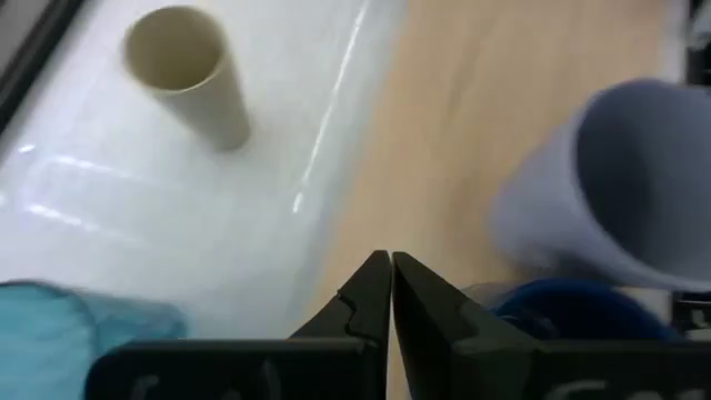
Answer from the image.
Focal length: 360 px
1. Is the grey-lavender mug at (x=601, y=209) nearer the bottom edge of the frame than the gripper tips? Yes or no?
No.
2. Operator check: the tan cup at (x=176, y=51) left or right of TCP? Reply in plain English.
Relative to the end effector, the tan cup at (x=176, y=51) falls on the left.
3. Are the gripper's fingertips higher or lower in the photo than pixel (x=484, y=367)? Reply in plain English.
In the photo, the gripper's fingertips appear higher than pixel (x=484, y=367).
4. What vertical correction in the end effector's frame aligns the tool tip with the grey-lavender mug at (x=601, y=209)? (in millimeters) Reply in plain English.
The up/down move of the end effector in its own frame that lines it up with the grey-lavender mug at (x=601, y=209) is 24mm down.
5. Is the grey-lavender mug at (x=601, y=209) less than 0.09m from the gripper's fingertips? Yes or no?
No
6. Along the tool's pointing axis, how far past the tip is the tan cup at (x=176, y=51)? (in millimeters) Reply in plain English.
Along the gripper's pointing direction, the tan cup at (x=176, y=51) lies ahead of the fingertips by 228mm.
